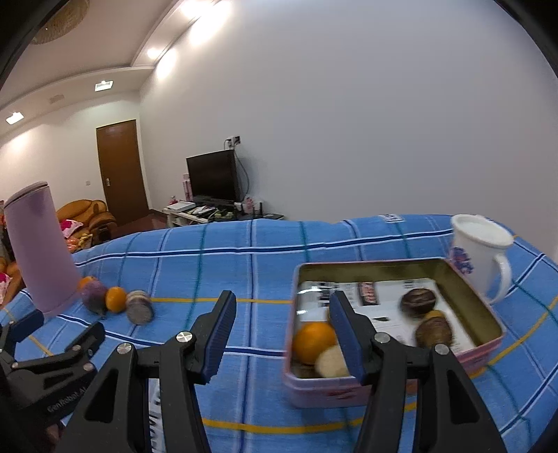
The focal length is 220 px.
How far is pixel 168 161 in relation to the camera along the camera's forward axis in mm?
2667

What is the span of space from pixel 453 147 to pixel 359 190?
63.0 cm

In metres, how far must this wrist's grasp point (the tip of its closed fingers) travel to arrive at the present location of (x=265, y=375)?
0.09

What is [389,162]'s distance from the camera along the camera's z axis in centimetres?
101.0

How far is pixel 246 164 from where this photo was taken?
1.70 m

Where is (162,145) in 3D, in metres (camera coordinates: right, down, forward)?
(-1.821, -1.446, 2.687)

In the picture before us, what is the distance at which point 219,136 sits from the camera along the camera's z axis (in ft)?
5.91

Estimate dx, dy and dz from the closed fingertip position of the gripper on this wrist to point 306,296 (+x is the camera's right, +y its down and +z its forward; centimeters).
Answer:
(2.9, 3.1, 12.1)

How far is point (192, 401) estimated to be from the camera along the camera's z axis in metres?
0.05

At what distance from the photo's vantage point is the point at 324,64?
978 millimetres

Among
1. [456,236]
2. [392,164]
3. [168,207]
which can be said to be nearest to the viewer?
[456,236]

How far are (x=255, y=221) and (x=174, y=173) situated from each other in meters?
2.86

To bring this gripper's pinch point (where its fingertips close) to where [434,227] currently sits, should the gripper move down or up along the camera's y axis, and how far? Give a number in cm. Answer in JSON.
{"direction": "up", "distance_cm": 5.9}

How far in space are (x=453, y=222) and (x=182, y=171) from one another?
9.339 feet

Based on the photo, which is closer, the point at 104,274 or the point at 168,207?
the point at 104,274

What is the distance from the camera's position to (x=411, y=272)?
24.2 centimetres

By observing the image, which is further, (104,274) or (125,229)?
(125,229)

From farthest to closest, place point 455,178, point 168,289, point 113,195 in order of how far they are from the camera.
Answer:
1. point 113,195
2. point 455,178
3. point 168,289

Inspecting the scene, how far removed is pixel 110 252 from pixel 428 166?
128.9 cm

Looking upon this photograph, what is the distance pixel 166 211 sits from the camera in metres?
2.17

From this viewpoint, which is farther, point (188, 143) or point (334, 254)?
point (188, 143)

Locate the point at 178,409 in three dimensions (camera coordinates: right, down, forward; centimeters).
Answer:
(-2.9, 4.7, 4.0)

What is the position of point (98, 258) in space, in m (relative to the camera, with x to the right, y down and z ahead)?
(-0.370, 0.036, 0.317)

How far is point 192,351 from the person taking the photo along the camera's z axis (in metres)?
0.07

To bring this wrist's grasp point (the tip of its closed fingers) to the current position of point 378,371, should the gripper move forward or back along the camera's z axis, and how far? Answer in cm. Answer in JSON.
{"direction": "back", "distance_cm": 7.3}

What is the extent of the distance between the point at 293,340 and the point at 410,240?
0.24m

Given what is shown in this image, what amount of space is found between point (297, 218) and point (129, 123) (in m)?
4.12
